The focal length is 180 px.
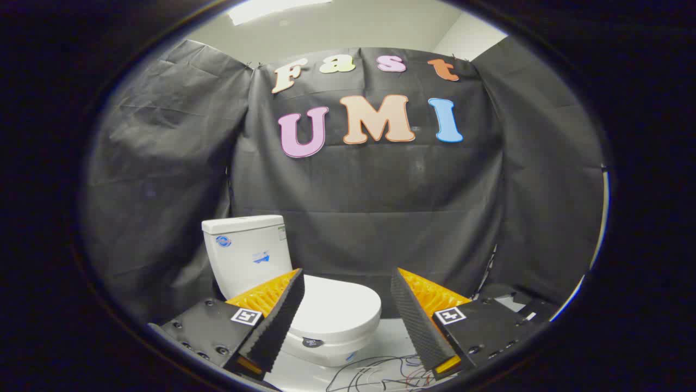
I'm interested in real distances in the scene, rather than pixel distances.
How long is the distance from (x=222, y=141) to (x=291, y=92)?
1.820 feet

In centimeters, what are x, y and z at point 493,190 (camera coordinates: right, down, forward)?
(75.8, -7.9, 72.6)

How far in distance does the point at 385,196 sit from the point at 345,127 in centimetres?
44.6

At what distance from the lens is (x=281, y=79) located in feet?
2.810

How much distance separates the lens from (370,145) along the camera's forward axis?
812 mm

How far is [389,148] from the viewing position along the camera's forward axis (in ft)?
2.625

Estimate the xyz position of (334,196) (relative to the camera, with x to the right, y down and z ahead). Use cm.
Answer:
(-8.5, -3.6, 87.4)

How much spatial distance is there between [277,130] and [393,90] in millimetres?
709

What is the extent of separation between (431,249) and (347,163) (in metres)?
0.645

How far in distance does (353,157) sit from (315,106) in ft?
1.406

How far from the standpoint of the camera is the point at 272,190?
0.916 metres

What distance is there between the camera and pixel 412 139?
774 millimetres

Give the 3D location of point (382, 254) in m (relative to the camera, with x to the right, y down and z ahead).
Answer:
(0.155, 0.291, 0.841)

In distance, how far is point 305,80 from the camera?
85.0cm

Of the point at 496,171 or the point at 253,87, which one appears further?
the point at 253,87

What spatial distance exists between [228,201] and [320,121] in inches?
29.46

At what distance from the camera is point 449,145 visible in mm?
757

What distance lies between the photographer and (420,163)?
0.786 m

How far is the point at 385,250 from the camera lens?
33.08 inches
